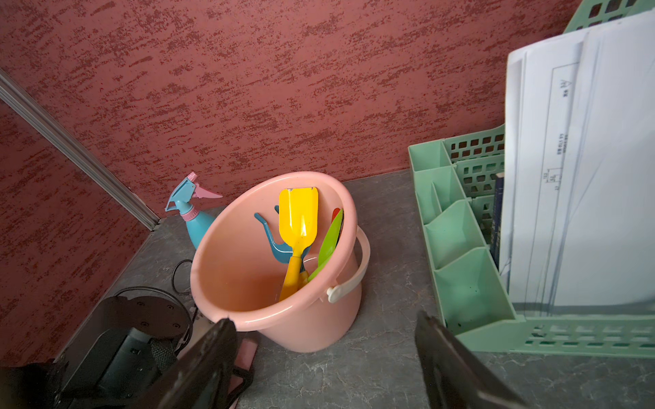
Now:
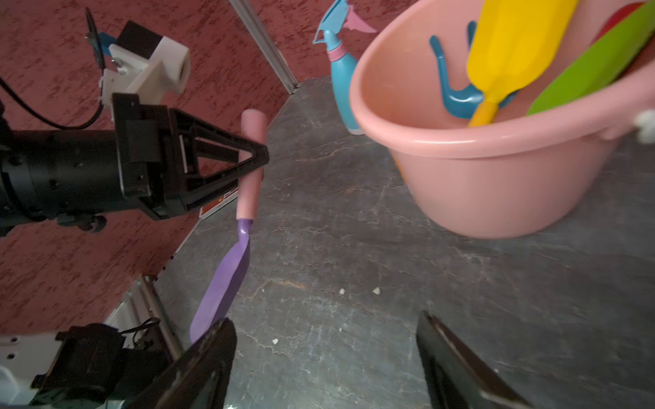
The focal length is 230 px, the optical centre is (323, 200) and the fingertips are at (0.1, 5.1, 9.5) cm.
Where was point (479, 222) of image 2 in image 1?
[312, 342]
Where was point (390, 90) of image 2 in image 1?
[225, 263]
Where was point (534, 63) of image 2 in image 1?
[312, 231]
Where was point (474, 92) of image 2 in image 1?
[288, 247]
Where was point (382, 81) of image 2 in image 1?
[216, 261]
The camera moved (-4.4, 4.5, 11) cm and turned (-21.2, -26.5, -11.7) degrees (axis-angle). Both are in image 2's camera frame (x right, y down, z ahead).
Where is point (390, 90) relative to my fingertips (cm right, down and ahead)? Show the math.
In image 1: (225, 263)
Lens distortion: small, but non-square pixels can throw off triangulation
Estimated depth ≈ 24.7 cm
Right of the camera ≈ 7.2 cm
Down from the camera ≈ -11.1 cm
Offset = (right, down, depth) − fingertips = (7.2, -11.1, 24.7) − (0.1, 5.1, 9.5) = (7.1, -16.2, 15.2) cm
Would the fingertips close on that exact spot? no
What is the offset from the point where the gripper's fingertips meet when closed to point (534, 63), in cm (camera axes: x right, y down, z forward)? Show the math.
In image 1: (312, 231)
Lens distortion: small
Corrected for the turn = (312, 231) rotated by (21.2, 26.5, 11.7) degrees = (428, 151)
Shift in x = 428 − 534 = -106 px
Pixels from centre = 428 − 323 = 105 px
Depth = (focal length × move right − pixels from centre × move ahead) / shift = (230 × (-4.4) − 105 × 11) / (-106) = (-1012 − 1155) / (-106) = -2167 / (-106) = 20.4 cm
Right of the camera ≈ 18.8 cm
Down from the camera ≈ -11.3 cm
Offset = (right, down, depth) − fingertips = (18.8, -11.3, 20.4) − (0.1, 5.1, 9.5) = (18.7, -16.4, 10.9) cm
Would the fingertips close on that exact spot? no
